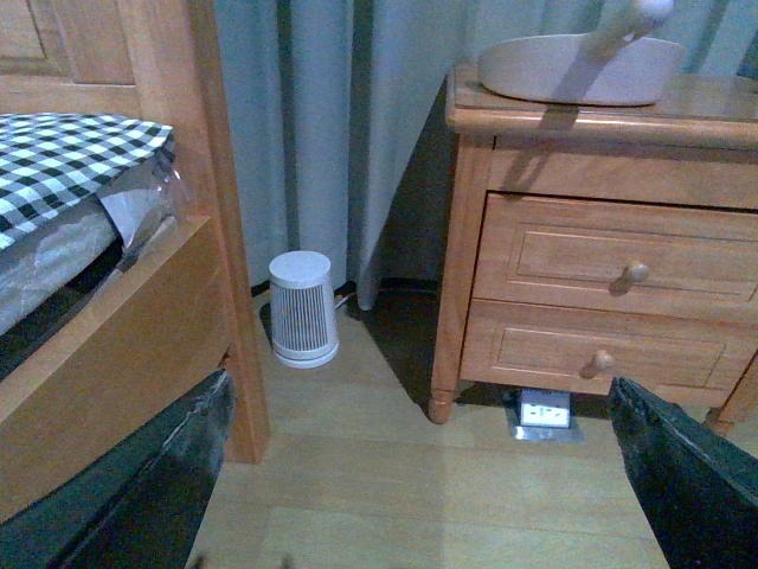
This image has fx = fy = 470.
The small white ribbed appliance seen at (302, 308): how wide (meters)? 0.116 m.
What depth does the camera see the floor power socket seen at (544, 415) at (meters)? 0.730 m.
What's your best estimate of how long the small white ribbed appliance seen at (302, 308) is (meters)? 0.212 m.
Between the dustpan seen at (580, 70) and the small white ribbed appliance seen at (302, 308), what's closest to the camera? The dustpan.
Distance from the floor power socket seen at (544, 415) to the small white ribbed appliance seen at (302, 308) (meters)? 0.435 m.
